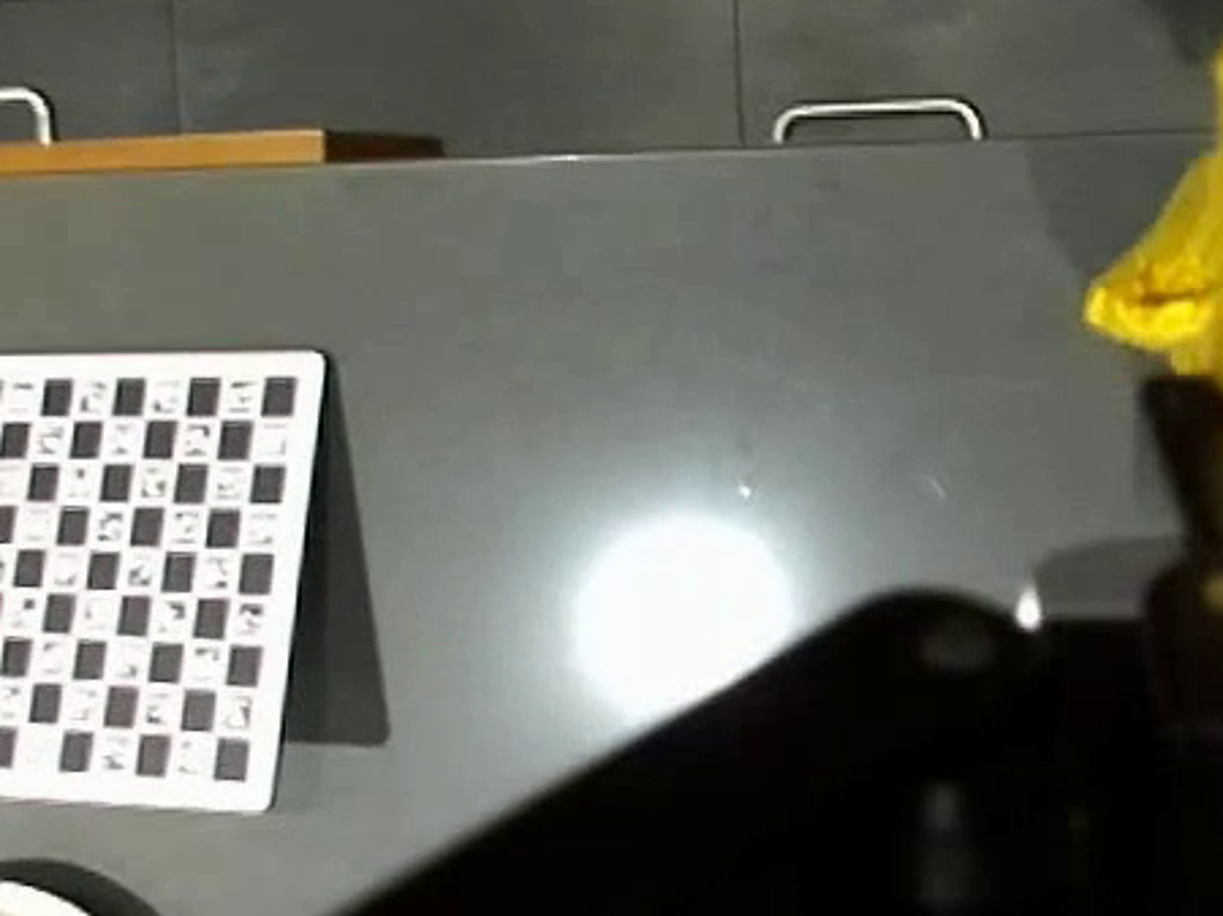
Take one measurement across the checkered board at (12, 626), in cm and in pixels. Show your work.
Physical size ≈ 20.4 cm
Edges: (2, 798), (30, 356)
Size in the image = √((30 − 2)² + (798 − 356)²) = 443 px
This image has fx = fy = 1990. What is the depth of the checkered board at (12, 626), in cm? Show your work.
Depth = focal length × physical size / size in the image = 1990 × 20.4 / 443 = 91.6 cm
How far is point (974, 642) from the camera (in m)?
0.12
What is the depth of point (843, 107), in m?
1.81
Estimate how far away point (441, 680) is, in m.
0.90
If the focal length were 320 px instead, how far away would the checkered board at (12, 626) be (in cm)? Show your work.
Depth = focal length × physical size / size in the image = 320 × 20.4 / 443 = 14.7 cm
